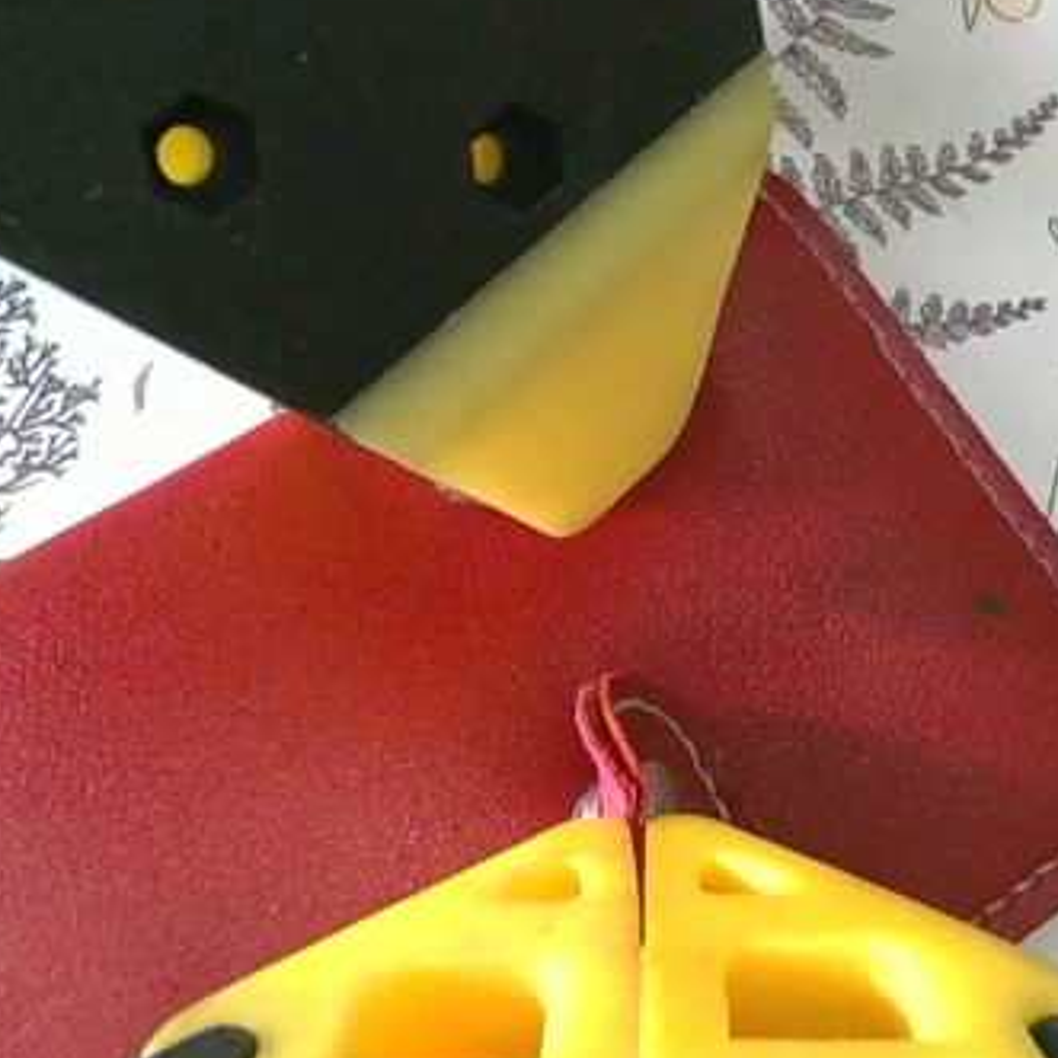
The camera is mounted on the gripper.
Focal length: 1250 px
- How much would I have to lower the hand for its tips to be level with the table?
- Roughly 1.1 inches.
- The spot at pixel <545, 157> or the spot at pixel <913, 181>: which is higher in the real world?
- The spot at pixel <545, 157>.
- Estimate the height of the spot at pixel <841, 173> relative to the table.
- Roughly 0.0 inches.
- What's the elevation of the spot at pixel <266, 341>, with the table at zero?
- Roughly 2.7 inches.
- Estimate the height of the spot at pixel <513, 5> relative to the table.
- Roughly 2.8 inches.
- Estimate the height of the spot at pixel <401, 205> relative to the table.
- Roughly 2.7 inches.
